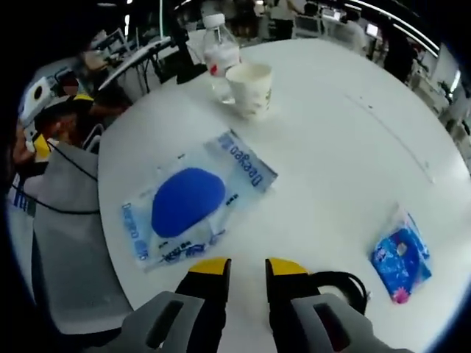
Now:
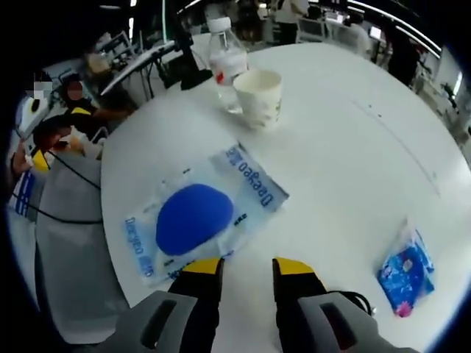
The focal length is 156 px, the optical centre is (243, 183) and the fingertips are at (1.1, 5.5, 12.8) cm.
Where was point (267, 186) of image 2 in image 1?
[257, 167]
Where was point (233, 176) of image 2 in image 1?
[225, 160]
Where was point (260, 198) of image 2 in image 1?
[251, 178]
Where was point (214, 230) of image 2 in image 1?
[206, 211]
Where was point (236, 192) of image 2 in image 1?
[228, 174]
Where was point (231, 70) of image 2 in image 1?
[224, 62]
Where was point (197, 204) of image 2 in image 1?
[191, 186]
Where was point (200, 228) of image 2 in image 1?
[193, 209]
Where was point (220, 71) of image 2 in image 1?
[214, 64]
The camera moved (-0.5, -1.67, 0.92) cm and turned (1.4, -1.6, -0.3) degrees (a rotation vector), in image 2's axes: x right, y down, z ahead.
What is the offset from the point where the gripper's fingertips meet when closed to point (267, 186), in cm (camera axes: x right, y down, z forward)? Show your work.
In image 1: (257, 167)
Lens distortion: small
Corrected for the turn = (257, 167) rotated by (-1.4, 1.6, 0.3) degrees = (261, 171)
Disparity in y = 171 - 186 = -15 px
Pixels from centre = 171 - 183 = -12 px
Depth = (focal length * move down - pixels from centre * move ahead) / disparity = (156 * (-1.67) - (-12) * 0.92) / (-15) = (-260.52 - (-11.04)) / (-15) = -249.48 / (-15) = 16.6 cm
Right of the camera = (x - centre x) * depth / focal length = (267 - 243) * 16.6 / 156 = 2.6 cm
Down from the camera = (y - centre y) * depth / focal length = (186 - 183) * 16.6 / 156 = 0.3 cm
From the fingertips = (right, down, depth) - fingertips = (2.6, 0.3, 16.6) - (1.1, 5.5, 12.8) = (1.5, -5.2, 3.8) cm
Would closing now pinch that exact spot? no
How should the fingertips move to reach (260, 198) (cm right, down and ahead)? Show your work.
In image 1: (251, 178)
Lens distortion: small
Corrected for the turn = (251, 178) rotated by (-1.4, 1.6, 0.3) degrees = (255, 182)
Disparity in y = 182 - 198 = -16 px
Pixels from centre = 182 - 183 = -1 px
Depth = (focal length * move down - pixels from centre * move ahead) / disparity = (156 * (-1.67) - (-1) * 0.92) / (-16) = (-260.52 - (-0.92)) / (-16) = -259.6 / (-16) = 16.2 cm
Right of the camera = (x - centre x) * depth / focal length = (260 - 243) * 16.2 / 156 = 1.8 cm
Down from the camera = (y - centre y) * depth / focal length = (198 - 183) * 16.2 / 156 = 1.6 cm
From the fingertips = (right, down, depth) - fingertips = (1.8, 1.6, 16.2) - (1.1, 5.5, 12.8) = (0.7, -3.9, 3.4) cm
Would closing now pinch that exact spot? no
